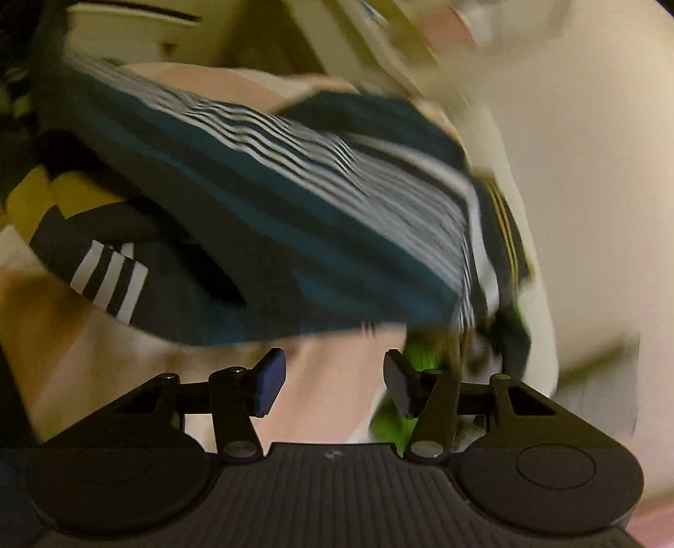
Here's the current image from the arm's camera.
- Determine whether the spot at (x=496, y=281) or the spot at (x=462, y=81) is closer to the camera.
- the spot at (x=496, y=281)
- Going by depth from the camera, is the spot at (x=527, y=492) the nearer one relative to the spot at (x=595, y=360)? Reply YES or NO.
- YES
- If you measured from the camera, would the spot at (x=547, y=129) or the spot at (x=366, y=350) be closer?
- the spot at (x=366, y=350)
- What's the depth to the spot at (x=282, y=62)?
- 0.762 m
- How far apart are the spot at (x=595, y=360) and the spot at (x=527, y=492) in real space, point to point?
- 1.117 m
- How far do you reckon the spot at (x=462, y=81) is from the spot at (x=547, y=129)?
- 0.295 m
